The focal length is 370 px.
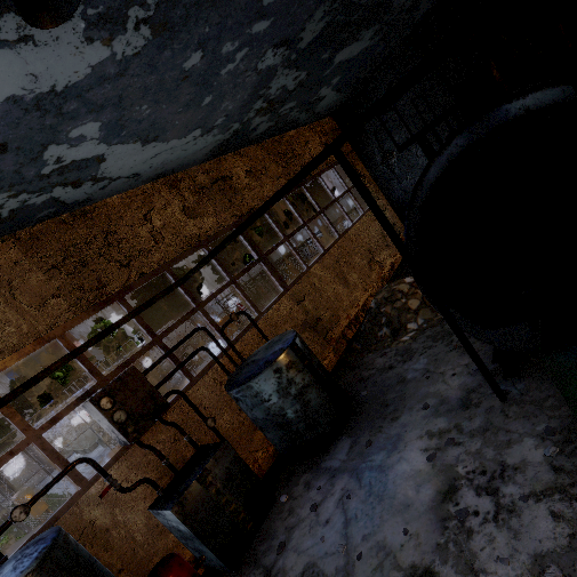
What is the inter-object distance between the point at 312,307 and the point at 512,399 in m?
6.63

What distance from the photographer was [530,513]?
3713mm

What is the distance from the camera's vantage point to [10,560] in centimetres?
479

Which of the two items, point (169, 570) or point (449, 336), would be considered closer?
point (169, 570)

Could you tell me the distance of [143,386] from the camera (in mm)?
6908

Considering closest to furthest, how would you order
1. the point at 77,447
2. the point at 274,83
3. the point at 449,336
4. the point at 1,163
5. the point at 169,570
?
the point at 1,163, the point at 169,570, the point at 449,336, the point at 274,83, the point at 77,447

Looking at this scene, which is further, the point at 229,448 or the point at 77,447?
the point at 77,447

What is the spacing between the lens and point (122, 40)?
4609 mm

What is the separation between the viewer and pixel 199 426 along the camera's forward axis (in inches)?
302

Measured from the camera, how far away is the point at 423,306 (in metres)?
9.65

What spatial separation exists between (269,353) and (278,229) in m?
4.95

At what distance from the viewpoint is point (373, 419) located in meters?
7.16

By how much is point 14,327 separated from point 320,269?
818 cm

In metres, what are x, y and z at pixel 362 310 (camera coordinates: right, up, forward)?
(2.69, -0.80, 12.82)

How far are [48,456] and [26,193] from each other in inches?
166

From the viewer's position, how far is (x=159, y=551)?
6392 millimetres

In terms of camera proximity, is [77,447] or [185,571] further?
[77,447]

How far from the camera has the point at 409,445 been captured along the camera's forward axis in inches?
231

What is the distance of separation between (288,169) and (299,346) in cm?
770

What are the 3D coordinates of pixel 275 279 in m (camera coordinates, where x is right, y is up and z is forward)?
(-0.32, 0.24, 10.76)

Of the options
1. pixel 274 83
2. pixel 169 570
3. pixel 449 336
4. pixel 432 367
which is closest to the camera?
pixel 169 570

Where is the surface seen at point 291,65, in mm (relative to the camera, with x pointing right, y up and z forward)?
(122, 5089, 8649)

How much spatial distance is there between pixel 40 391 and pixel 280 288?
35627mm
